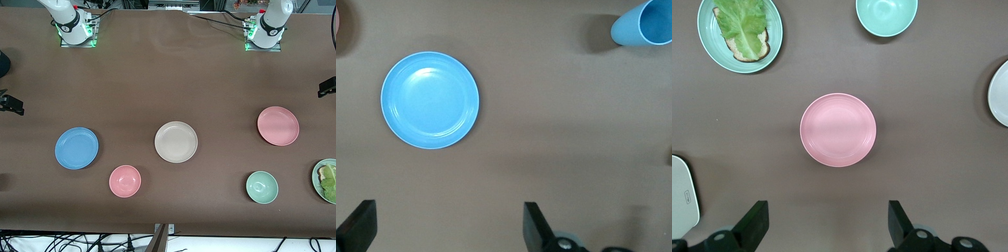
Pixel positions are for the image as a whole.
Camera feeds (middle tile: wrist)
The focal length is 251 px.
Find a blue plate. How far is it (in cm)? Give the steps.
Location: (430, 99)
Edge pixels: (381, 100), (479, 100)
Span in the image = 479 - 381 = 98 px
True span ≈ 20.0 cm
Distance = focal length × true span / span in the image = 251 × 20.0 / 98 = 51.2 cm
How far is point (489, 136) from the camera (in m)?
0.541
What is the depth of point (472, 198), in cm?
56.6
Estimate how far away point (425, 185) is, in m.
0.561
